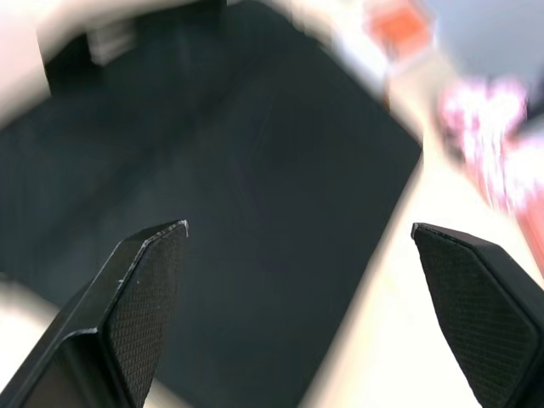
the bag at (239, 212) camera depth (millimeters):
244
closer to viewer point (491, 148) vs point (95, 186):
point (95, 186)
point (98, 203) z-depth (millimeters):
203
